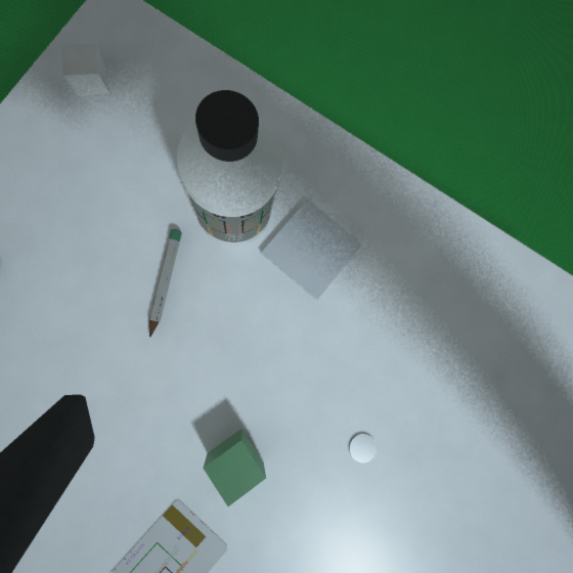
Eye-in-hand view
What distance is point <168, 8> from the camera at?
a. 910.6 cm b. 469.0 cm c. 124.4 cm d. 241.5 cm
c.
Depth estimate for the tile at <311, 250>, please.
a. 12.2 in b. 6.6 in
a.
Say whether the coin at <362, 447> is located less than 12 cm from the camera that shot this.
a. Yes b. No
b.
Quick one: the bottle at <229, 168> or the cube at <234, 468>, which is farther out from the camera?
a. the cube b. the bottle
a.
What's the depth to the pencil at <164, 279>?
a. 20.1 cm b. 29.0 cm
b.
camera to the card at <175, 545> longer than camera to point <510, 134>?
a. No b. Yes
a.
